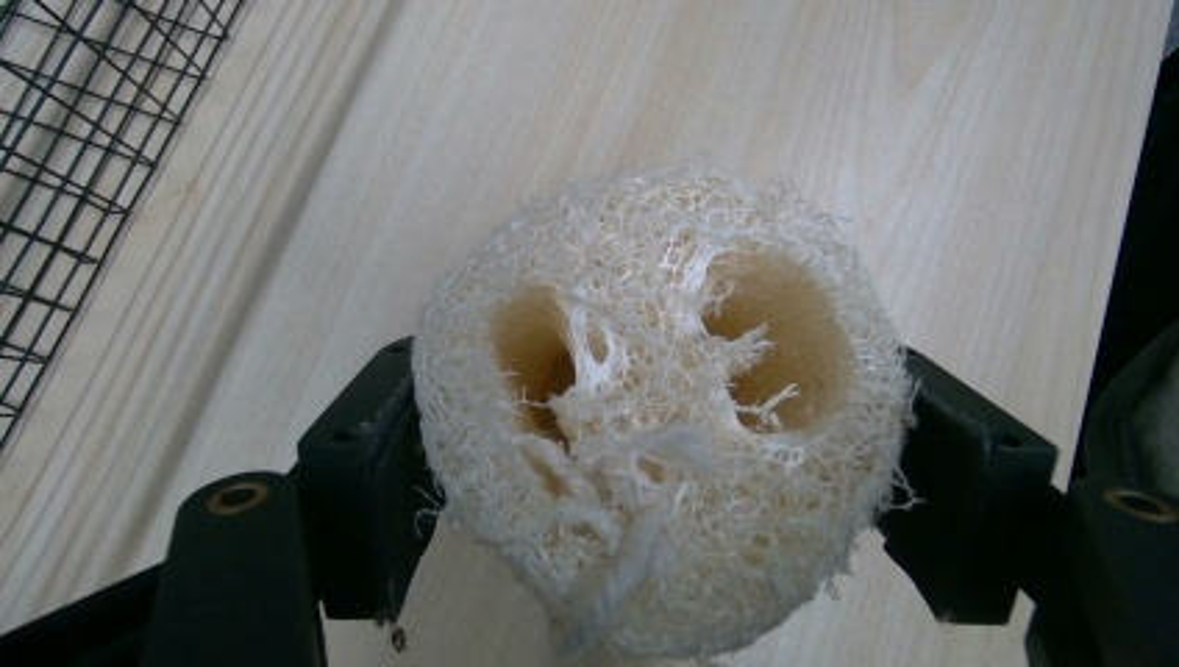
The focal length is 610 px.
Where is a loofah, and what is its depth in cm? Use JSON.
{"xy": [665, 390], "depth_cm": 6.2}
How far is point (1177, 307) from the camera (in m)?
0.265
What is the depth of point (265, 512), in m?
0.061
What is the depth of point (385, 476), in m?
0.069
